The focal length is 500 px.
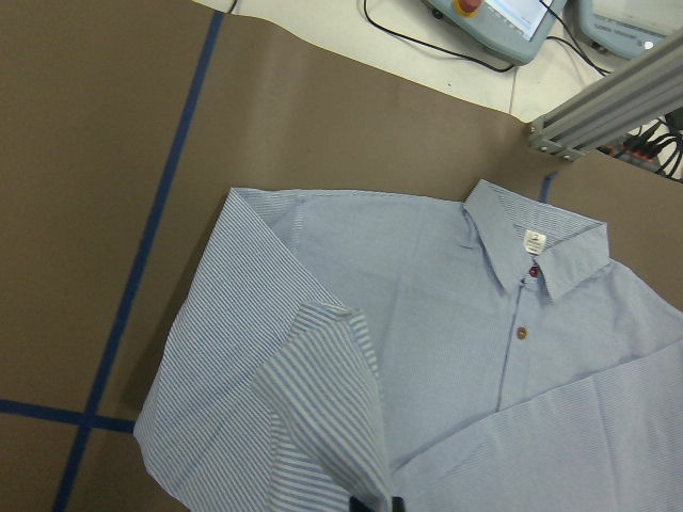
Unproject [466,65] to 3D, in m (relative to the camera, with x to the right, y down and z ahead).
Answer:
(0.177, -0.274, 0.703)

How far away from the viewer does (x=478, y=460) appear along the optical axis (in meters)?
0.495

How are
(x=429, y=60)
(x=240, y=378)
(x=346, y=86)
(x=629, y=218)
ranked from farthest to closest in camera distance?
(x=429, y=60)
(x=629, y=218)
(x=346, y=86)
(x=240, y=378)

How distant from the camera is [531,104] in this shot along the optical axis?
0.731 metres

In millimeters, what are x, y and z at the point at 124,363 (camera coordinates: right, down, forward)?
(-181, 87, 412)

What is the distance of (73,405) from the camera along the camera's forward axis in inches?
15.58

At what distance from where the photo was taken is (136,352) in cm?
41.6

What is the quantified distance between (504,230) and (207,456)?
378 millimetres

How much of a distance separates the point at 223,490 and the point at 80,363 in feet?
0.519

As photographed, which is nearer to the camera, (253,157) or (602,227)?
(253,157)

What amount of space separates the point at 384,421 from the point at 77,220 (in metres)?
0.329

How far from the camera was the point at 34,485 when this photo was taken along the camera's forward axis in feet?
1.244

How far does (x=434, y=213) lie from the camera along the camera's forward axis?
0.530 meters

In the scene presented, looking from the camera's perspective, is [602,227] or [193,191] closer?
[193,191]

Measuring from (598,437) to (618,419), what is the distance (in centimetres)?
3.5

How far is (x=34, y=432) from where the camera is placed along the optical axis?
0.384m

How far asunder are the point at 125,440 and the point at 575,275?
0.494 metres

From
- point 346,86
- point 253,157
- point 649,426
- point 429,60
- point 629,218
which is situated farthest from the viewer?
point 429,60

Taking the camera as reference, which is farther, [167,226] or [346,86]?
[346,86]

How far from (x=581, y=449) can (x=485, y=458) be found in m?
0.124

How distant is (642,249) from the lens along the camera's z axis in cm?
62.4

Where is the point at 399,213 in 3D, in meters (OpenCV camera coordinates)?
(0.060, -0.047, 0.517)

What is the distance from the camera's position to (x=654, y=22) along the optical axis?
80.5 cm
